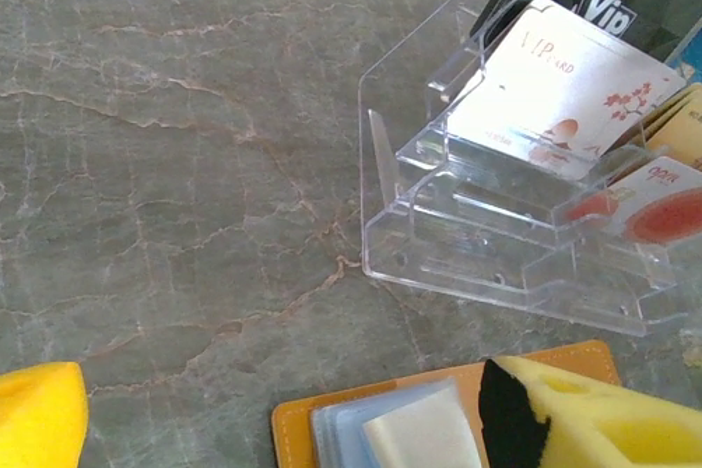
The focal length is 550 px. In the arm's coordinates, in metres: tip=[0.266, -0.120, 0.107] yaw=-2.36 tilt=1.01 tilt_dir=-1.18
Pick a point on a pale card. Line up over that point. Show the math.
Pale card: pixel (427, 463)
Going straight down, the gripper lands at: (124, 415)
Error right in the picture ≈ 0.104 m
Error up in the picture ≈ -0.014 m
Picture right, in the arm's axes = (cos(yaw), sin(yaw)) = (cos(-2.36), sin(-2.36)) = (-0.710, -0.704)
Picture up, in the arm's axes = (-sin(yaw), cos(yaw)) = (0.704, -0.710)
Move = error right × picture right + error up × picture up = 0.104 × (-0.710, -0.704) + (-0.014) × (0.704, -0.710) = (-0.084, -0.063) m
Goal = tip + move = (0.266, -0.120) + (-0.084, -0.063) = (0.182, -0.183) m
Length of the move = √((-0.084)² + (-0.063)²) = 0.105 m
Lined up before moving (within 0.02 m)? 0.105 ≥ 0.02, so no
